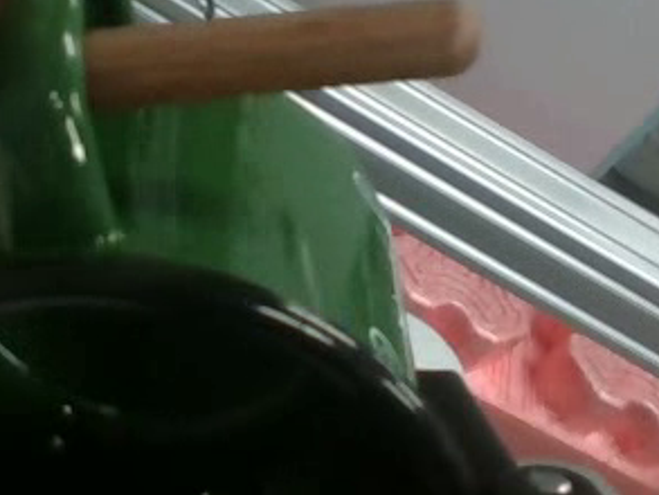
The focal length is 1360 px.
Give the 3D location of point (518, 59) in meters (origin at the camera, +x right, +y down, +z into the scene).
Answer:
(0.127, -0.128, 0.938)

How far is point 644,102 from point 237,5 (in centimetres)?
34.8

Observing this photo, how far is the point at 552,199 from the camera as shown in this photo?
79.1cm

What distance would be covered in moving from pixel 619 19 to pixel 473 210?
0.217 meters

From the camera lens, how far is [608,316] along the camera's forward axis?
818mm

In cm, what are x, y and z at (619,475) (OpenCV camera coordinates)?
(20.2, 16.0, 99.9)

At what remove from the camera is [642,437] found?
993 mm

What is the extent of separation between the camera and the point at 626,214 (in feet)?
2.697

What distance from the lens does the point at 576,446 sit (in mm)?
996

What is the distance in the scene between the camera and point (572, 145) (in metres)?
0.984

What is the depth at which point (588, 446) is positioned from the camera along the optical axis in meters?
0.998

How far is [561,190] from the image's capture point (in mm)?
799

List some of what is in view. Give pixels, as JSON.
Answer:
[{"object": "peg", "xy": [280, 50]}]

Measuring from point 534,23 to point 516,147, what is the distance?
0.153 m
